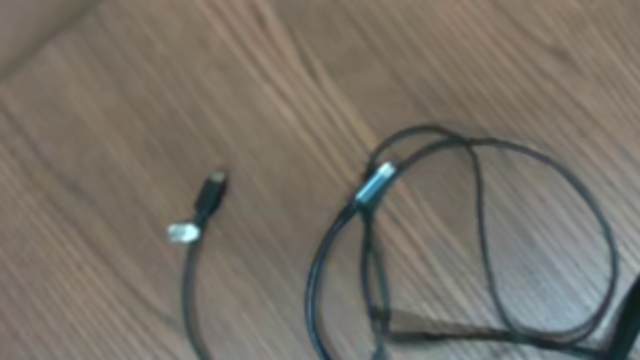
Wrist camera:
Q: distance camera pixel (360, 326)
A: 39.0 cm.
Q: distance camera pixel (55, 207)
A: 43.9 cm.
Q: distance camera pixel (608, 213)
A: 36.9 cm.
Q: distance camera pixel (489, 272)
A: 37.9 cm.
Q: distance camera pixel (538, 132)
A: 38.3 cm.
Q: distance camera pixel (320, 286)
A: 39.9 cm.
